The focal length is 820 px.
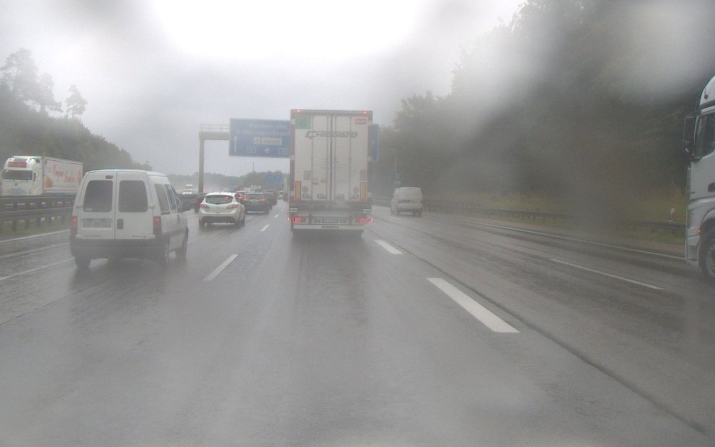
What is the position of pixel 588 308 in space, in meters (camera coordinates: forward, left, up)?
(11.45, -3.18, -1.11)

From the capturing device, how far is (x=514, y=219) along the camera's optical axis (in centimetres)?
5568

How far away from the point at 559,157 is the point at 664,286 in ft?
202

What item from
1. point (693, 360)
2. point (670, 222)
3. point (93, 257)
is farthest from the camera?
point (670, 222)

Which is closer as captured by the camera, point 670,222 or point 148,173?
point 148,173

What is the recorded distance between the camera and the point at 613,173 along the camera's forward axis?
201 feet

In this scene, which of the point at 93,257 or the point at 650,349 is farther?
the point at 93,257

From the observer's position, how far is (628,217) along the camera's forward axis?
37.3 meters

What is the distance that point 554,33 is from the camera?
72533 mm

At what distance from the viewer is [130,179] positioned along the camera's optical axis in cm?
1533

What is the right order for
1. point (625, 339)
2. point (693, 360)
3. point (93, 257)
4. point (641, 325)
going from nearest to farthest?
point (693, 360) < point (625, 339) < point (641, 325) < point (93, 257)

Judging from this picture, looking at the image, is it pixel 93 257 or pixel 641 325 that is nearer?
pixel 641 325

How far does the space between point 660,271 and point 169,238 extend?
10009mm

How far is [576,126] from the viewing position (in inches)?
2850

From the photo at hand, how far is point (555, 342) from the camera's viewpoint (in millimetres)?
8699

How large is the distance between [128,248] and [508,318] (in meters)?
7.94

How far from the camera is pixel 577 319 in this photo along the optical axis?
10417 mm

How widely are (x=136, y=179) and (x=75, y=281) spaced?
2.12 m

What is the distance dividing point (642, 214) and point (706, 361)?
3366 centimetres

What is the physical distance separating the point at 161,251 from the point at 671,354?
387 inches

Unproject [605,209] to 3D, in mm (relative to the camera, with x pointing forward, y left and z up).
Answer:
(45848, -13717, 773)

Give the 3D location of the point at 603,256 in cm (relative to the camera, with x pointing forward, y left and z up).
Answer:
(2100, -623, -79)

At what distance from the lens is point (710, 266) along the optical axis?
15.0 metres
